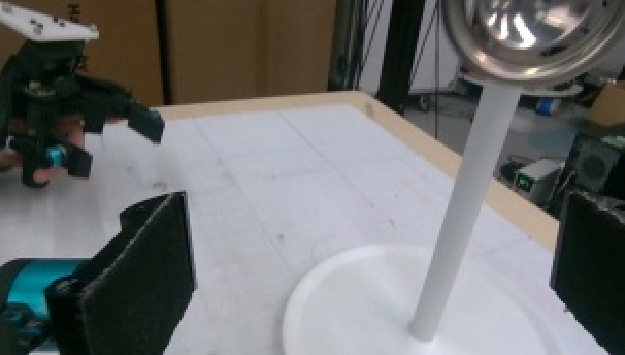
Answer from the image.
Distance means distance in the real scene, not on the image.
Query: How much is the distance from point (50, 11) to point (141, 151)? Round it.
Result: ~142 cm
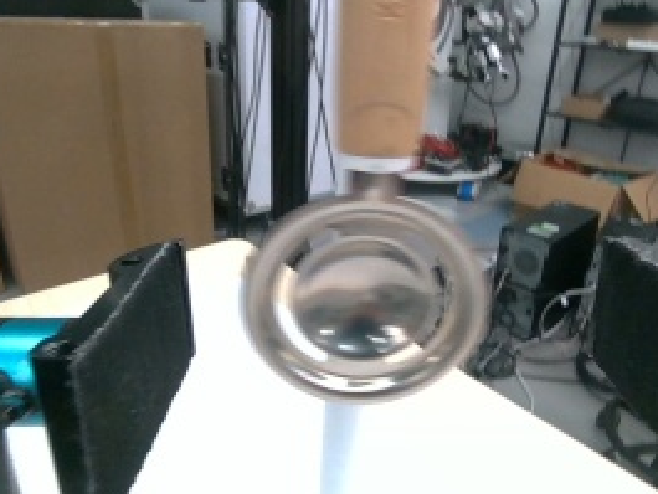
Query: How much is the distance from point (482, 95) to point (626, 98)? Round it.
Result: ~93 cm
